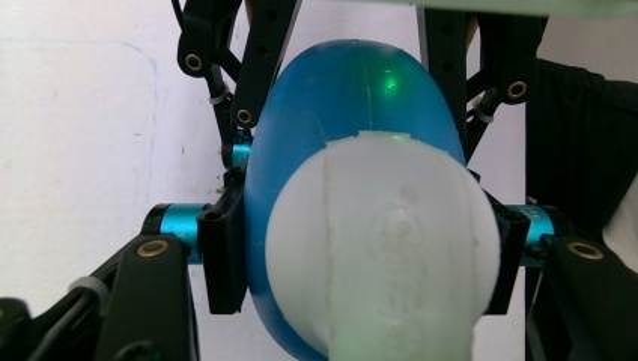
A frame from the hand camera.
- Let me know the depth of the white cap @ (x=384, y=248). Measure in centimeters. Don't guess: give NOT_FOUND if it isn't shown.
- Approximately 5.4 centimetres
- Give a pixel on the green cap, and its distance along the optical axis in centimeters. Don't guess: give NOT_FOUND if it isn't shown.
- NOT_FOUND
